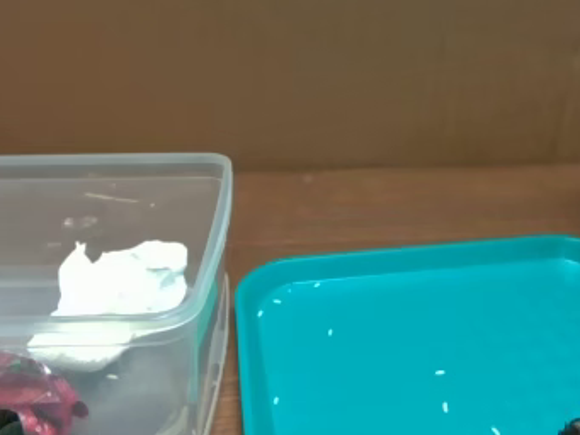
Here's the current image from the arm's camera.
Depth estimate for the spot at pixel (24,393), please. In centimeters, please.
Close to 24.0 centimeters.
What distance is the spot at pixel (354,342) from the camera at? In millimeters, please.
About 356 millimeters from the camera.
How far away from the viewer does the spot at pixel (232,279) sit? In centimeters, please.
I'd say 43.0 centimeters.
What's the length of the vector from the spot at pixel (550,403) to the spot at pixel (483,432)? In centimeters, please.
Roughly 4.8 centimeters in a straight line.
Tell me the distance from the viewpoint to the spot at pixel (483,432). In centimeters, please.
28.9 centimeters, roughly.
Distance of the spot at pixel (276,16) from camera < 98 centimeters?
yes
